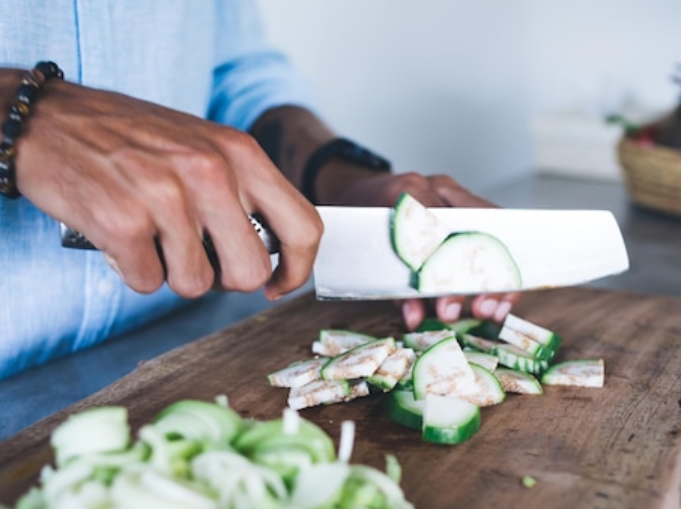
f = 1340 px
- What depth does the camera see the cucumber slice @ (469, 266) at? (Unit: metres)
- Around 0.773 m
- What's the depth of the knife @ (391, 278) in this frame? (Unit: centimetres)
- Around 77.8 cm
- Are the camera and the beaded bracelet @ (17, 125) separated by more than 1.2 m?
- No
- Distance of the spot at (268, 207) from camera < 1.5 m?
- Yes
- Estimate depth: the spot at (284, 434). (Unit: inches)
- Around 22.7 in
